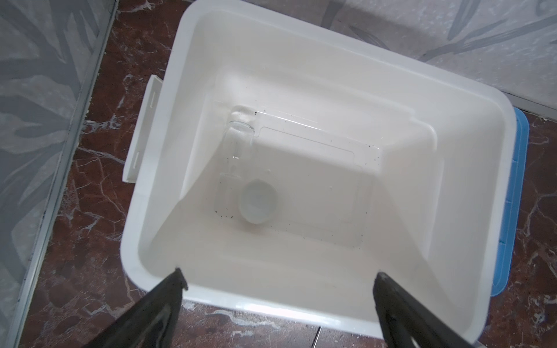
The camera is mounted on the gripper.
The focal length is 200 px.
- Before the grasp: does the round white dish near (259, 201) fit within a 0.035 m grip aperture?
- no
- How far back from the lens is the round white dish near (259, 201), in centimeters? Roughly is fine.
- The depth is 33 cm.
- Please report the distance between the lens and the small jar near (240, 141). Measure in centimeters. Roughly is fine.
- Close to 33 cm.
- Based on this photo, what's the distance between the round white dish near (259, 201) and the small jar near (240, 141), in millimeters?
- It comes to 100 mm.
